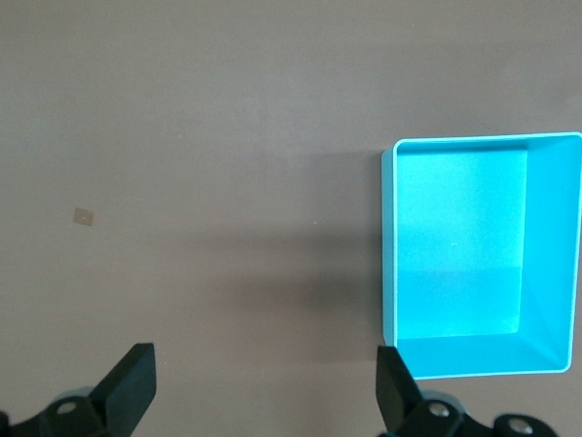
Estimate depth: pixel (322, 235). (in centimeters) ~58 cm
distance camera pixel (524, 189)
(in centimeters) ~56 cm
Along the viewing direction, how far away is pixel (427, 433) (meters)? ~0.09 m
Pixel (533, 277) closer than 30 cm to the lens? Nope
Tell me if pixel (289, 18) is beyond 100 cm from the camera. Nope
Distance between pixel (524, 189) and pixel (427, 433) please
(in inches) ~23 in
